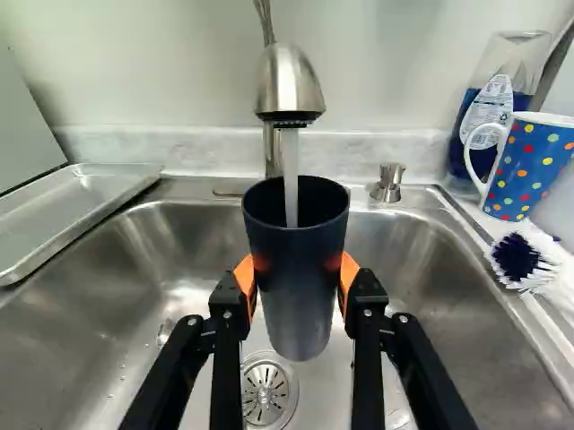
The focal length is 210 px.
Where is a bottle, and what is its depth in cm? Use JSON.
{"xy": [505, 80], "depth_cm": 29.5}
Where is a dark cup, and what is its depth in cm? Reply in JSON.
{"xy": [296, 260], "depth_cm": 12.6}
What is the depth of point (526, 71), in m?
0.312
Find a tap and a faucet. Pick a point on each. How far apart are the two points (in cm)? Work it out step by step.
Tap: pixel (386, 190), depth ≈ 37.4 cm
Faucet: pixel (290, 98), depth ≈ 13.4 cm
Gap across the image ≈ 16.2 cm
Depth gap = 37.4 − 13.4 = 24.0 cm
Total distance = √(gap across the image² + depth gap²) = √(16.2² + 24.0²) = 29.0 cm
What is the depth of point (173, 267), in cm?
43.7
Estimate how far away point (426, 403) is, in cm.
8.7
